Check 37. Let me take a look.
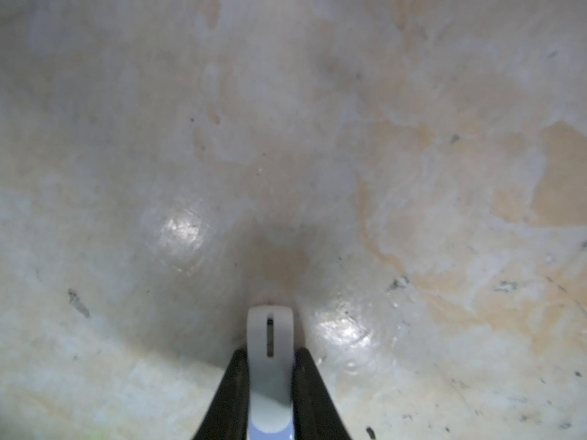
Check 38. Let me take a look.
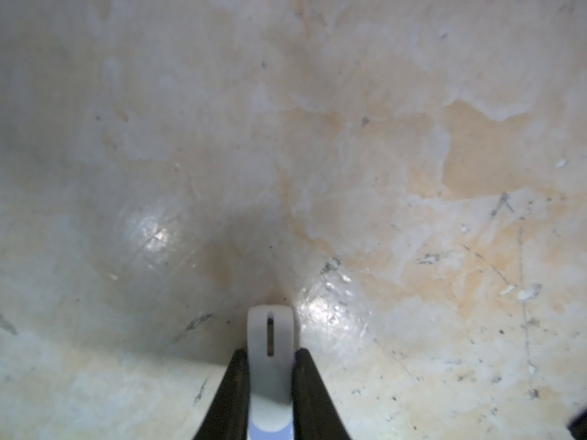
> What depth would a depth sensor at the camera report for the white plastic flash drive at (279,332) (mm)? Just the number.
81
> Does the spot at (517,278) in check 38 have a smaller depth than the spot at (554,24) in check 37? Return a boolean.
false
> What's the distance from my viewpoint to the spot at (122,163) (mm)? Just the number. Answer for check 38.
70
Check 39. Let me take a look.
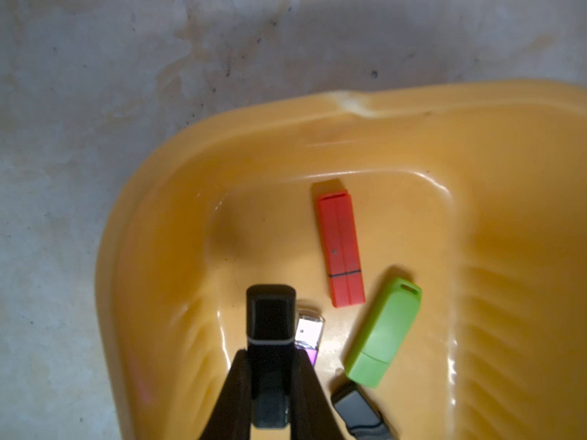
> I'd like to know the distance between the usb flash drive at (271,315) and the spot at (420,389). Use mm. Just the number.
130
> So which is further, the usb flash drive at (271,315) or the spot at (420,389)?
spot at (420,389)
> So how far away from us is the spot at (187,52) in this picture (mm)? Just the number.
119
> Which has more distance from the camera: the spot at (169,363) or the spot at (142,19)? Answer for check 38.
spot at (169,363)
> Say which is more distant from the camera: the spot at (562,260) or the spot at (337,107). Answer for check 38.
spot at (562,260)
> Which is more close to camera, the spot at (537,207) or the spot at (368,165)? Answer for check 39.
spot at (537,207)
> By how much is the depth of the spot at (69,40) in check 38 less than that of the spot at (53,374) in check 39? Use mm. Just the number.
78
